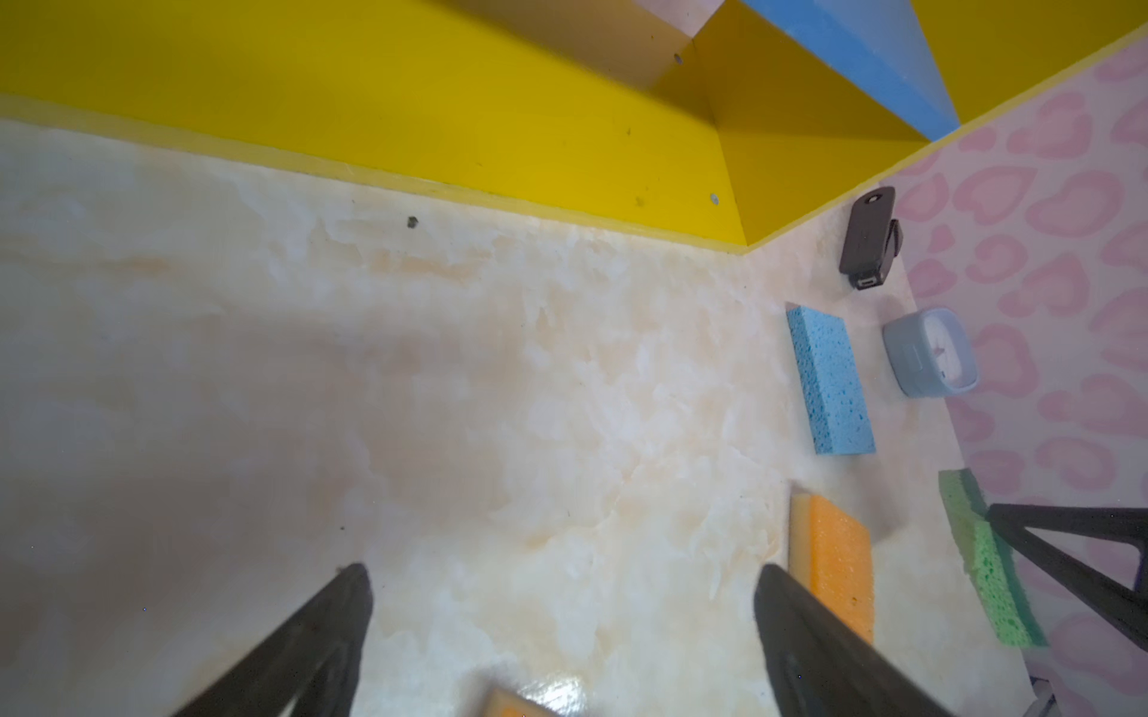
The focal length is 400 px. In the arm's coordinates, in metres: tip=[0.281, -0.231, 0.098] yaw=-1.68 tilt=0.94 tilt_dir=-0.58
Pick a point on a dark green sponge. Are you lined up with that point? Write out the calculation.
Dark green sponge: at (986, 554)
Going straight down, the gripper lands at: (440, 556)
Error right in the picture: about 0.319 m
Error up in the picture: about -0.010 m
Picture right, in the arm's axes = (cos(yaw), sin(yaw)) = (cos(-1.68), sin(-1.68)) = (-0.109, -0.994)
Picture up, in the arm's axes = (-sin(yaw), cos(yaw)) = (0.994, -0.109)
Move = error right * picture right + error up * picture up = 0.319 * (-0.109, -0.994) + (-0.010) * (0.994, -0.109) = (-0.045, -0.316) m
New position = tip + move = (0.281, -0.231) + (-0.045, -0.316) = (0.236, -0.547) m
Distance to move = sqrt((-0.045)^2 + (-0.316)^2) = 0.319 m
Lined up (within 0.02 m)? 0.319 >= 0.02, so no
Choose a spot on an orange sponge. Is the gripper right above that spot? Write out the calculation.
Orange sponge: at (831, 554)
Going straight down, the gripper lands at: (440, 556)
Error right in the picture: about 0.262 m
Error up in the picture: about -0.012 m
Picture right, in the arm's axes = (cos(yaw), sin(yaw)) = (cos(-1.68), sin(-1.68)) = (-0.109, -0.994)
Picture up, in the arm's axes = (-sin(yaw), cos(yaw)) = (0.994, -0.109)
Move = error right * picture right + error up * picture up = 0.262 * (-0.109, -0.994) + (-0.012) * (0.994, -0.109) = (-0.040, -0.259) m
New position = tip + move = (0.281, -0.231) + (-0.040, -0.259) = (0.241, -0.490) m
Distance to move = sqrt((-0.040)^2 + (-0.259)^2) = 0.262 m
Lined up (within 0.02 m)? 0.262 >= 0.02, so no
